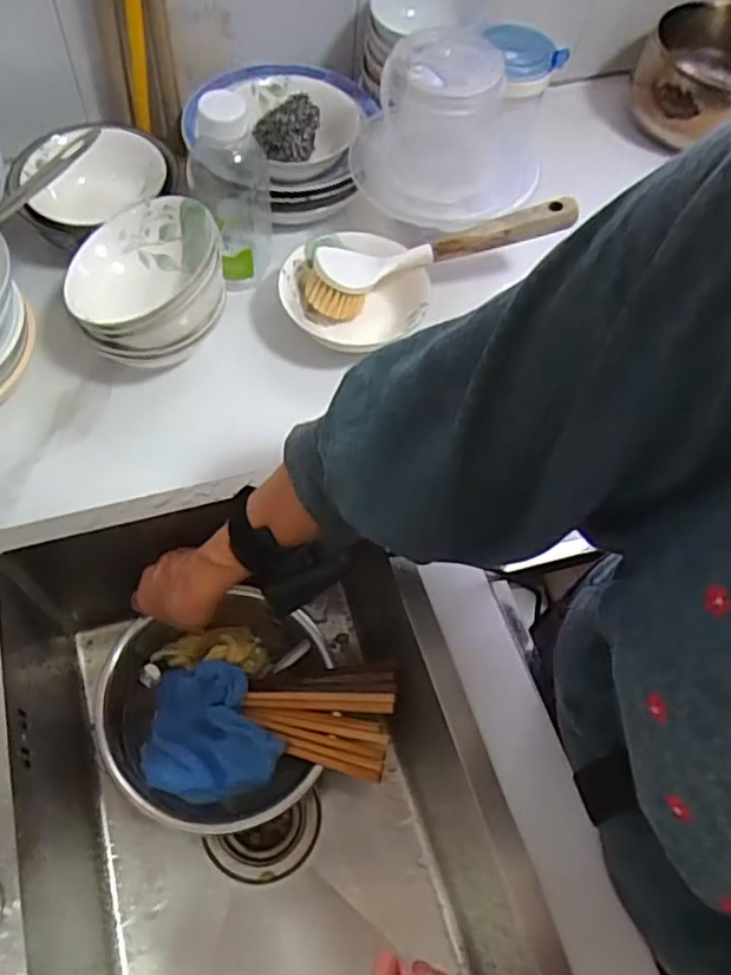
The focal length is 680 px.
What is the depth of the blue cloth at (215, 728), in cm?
62.1
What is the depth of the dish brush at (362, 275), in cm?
64.4
